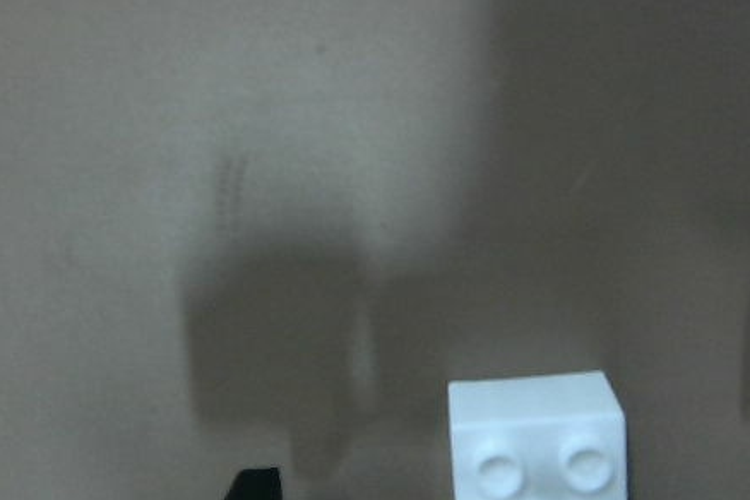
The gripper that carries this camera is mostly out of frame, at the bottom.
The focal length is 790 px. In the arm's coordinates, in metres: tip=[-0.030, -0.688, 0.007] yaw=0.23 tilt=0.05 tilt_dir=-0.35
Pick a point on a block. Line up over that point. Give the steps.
Block: pixel (535, 461)
Going straight down, the gripper lands at: (528, 476)
Offset right in the image ≈ 0.002 m
Offset up in the image ≈ 0.007 m
Image right, in the arm's axes = (cos(yaw), sin(yaw)) = (cos(0.23), sin(0.23)) = (0.974, 0.228)
Image up, in the arm's axes = (-sin(yaw), cos(yaw)) = (-0.228, 0.974)
Move = offset right * image right + offset up * image up = 0.002 * (0.974, 0.228) + 0.007 * (-0.228, 0.974) = (0.000, 0.007) m
New position = tip + move = (-0.030, -0.688) + (0.000, 0.007) = (-0.030, -0.681) m
Distance to move = sqrt(0.000^2 + 0.007^2) = 0.007 m
Lined up to begin with (within 0.02 m)? 0.007 < 0.02, so yes
